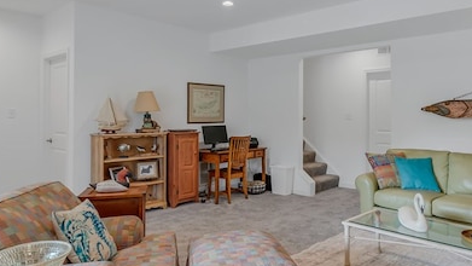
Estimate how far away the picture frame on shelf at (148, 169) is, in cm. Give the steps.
Endpoints: (135, 170), (158, 170)
True span ≈ 29.8 cm
Span in the image = 158 - 135 = 23 px
Focal length ≈ 360 px
Distance from the camera = focal length · true span / span in the image = 360 · 29.8 / 23 = 466.4 cm
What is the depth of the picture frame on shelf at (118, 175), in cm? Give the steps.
Endpoints: (109, 175), (131, 175)
True span ≈ 21.8 cm
Span in the image = 131 - 109 = 22 px
Distance from the camera = focal length · true span / span in the image = 360 · 21.8 / 22 = 356.7 cm
